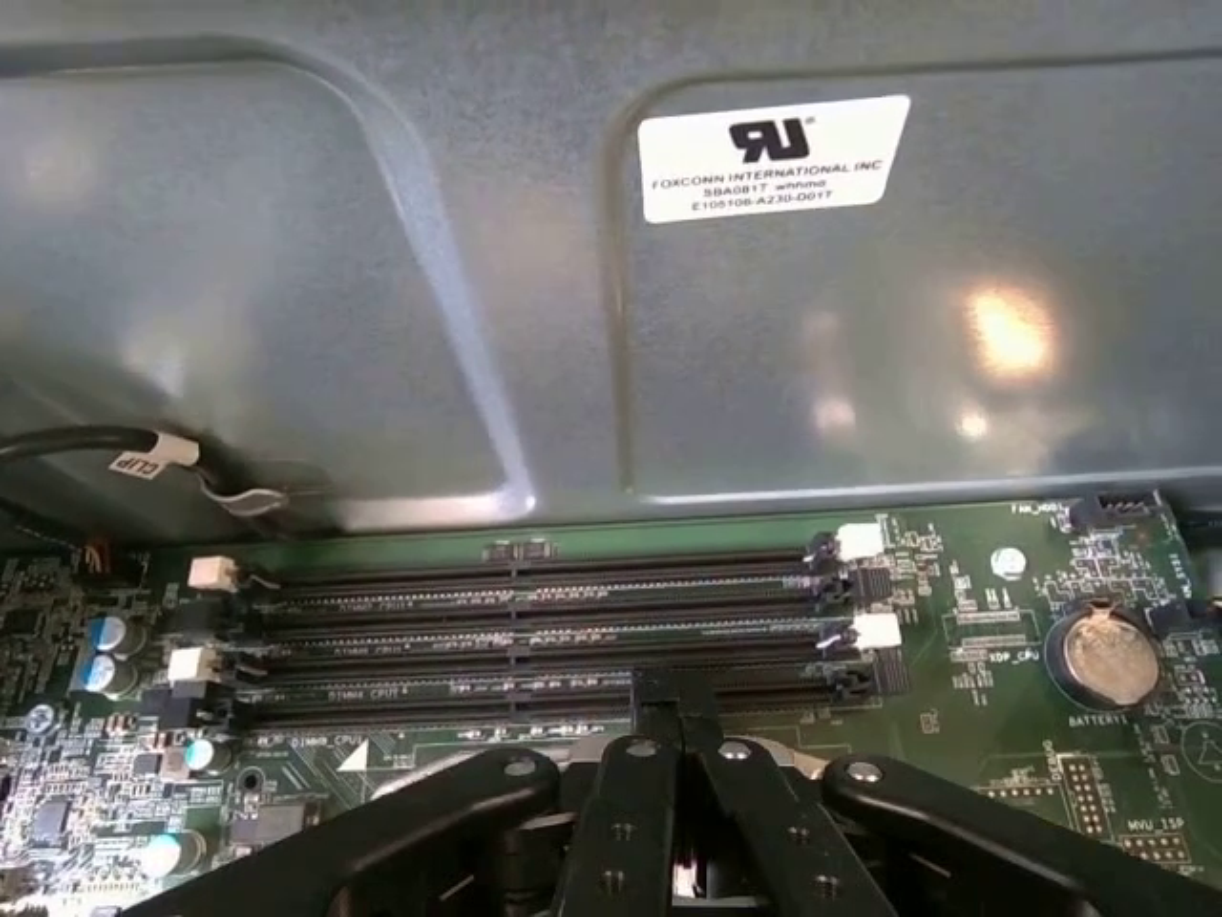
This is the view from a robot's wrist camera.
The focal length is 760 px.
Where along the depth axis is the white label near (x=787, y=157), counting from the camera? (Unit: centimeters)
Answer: 8.8 centimeters.
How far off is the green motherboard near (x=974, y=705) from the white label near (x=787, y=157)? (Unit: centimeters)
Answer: 13.4 centimeters.
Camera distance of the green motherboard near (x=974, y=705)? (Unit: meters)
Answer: 0.167 meters.
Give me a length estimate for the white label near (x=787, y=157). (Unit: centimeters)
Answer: 3.0 centimeters.
